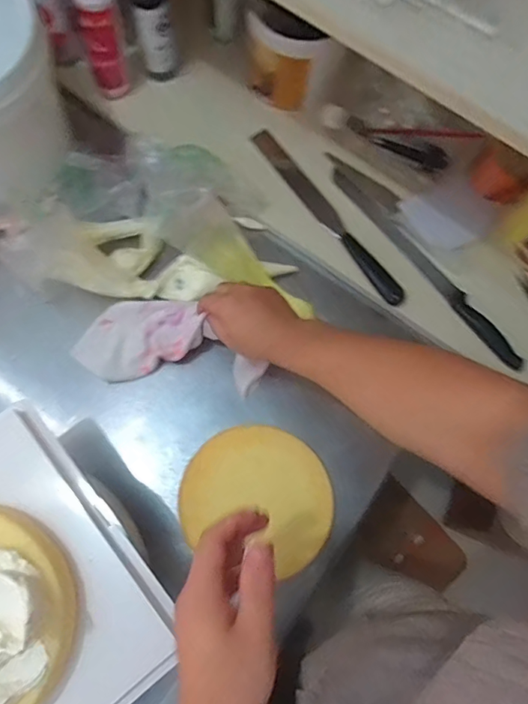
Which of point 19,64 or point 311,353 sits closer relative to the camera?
point 311,353

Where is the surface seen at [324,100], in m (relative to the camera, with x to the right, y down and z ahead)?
(0.083, -0.351, 0.696)

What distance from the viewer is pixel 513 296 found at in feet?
2.184

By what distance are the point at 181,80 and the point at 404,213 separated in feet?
1.221

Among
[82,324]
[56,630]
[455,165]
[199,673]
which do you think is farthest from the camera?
[455,165]

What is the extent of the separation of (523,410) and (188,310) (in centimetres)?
38.9

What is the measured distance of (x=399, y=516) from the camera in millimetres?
1329

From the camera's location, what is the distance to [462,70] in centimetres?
41.9

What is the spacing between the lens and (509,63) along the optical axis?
41.8 cm

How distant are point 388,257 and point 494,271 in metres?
0.145

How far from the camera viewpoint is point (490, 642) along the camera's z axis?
0.259 meters

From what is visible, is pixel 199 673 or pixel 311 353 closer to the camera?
pixel 199 673

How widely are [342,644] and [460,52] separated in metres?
0.548

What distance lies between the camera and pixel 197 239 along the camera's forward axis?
0.561m

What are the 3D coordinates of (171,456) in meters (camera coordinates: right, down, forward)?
(-0.121, 0.137, 0.598)

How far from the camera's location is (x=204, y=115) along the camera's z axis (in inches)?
26.87

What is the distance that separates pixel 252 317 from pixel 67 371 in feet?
0.932

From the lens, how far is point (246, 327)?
0.499 m

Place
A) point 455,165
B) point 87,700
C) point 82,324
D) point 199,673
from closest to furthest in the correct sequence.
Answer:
point 199,673 → point 87,700 → point 82,324 → point 455,165

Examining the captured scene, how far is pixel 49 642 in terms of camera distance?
354 millimetres

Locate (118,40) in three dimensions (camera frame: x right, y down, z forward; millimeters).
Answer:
(-193, -407, 635)

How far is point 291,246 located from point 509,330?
1.014ft
